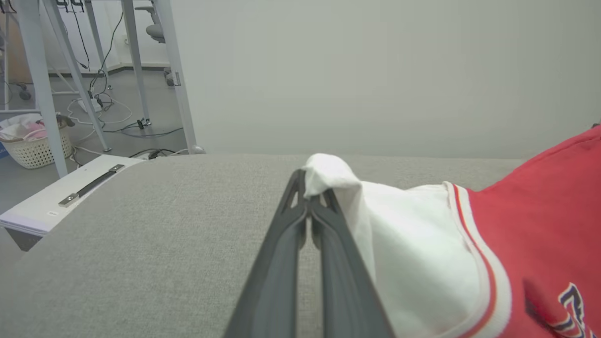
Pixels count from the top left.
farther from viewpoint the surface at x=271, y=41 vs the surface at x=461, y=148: the surface at x=461, y=148
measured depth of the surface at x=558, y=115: 63.6 cm
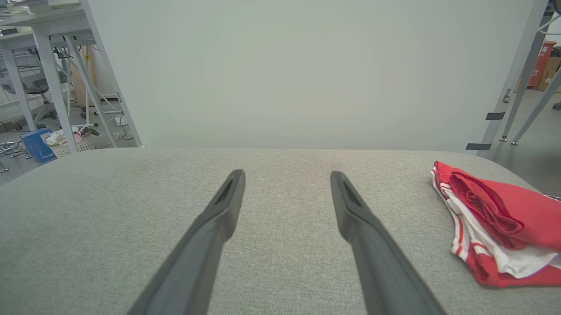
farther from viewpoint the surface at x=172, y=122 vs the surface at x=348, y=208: the surface at x=172, y=122
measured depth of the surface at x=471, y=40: 49.4 cm
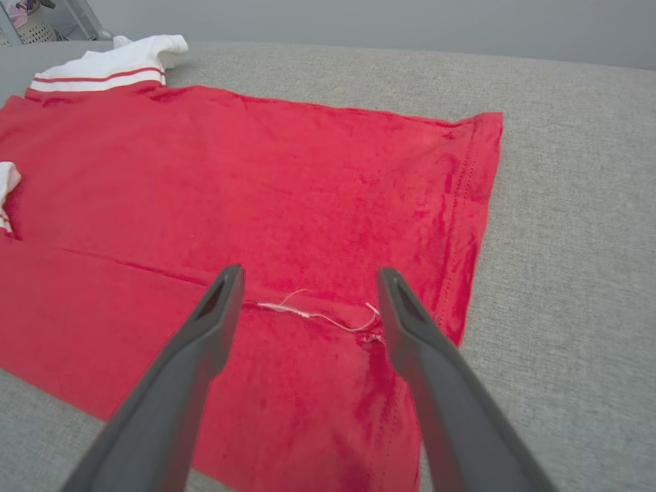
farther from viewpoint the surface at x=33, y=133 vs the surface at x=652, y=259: the surface at x=33, y=133
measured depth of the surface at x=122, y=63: 28.9 cm
